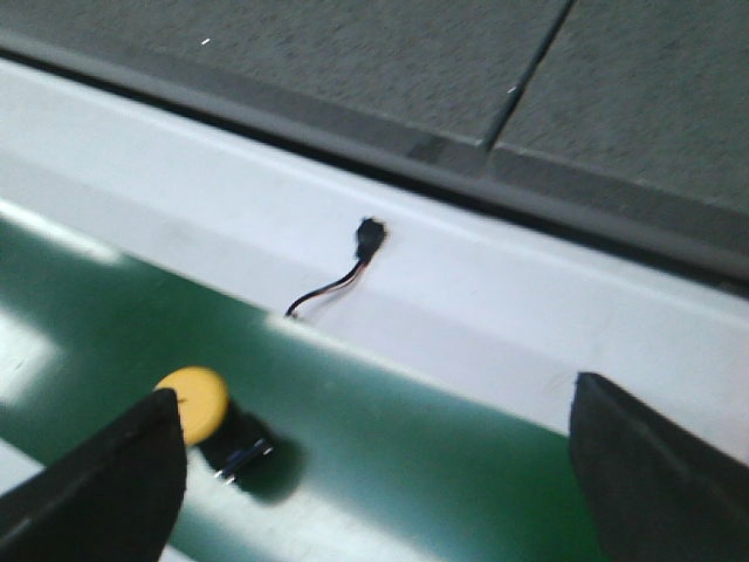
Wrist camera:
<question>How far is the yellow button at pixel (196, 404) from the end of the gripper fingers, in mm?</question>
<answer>180</answer>
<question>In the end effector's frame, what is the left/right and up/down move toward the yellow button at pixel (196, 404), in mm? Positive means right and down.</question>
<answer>(-86, 84)</answer>
